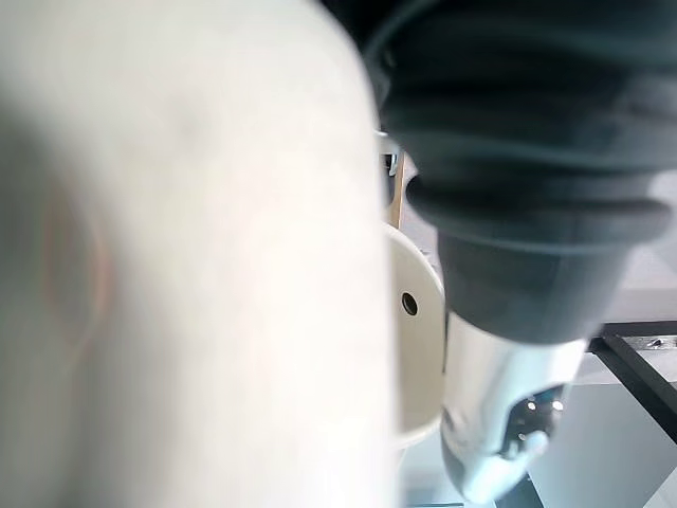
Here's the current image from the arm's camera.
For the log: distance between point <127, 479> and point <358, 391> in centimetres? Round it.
5 cm.
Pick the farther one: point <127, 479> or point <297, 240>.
Point <297, 240>.
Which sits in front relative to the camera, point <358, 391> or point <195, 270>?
Point <358, 391>.
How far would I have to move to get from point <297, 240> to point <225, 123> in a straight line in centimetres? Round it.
5 cm.
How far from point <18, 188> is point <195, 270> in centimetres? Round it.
5 cm.
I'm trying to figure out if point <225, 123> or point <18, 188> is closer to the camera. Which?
Point <225, 123>.
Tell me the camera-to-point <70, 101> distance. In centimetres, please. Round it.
8 cm.
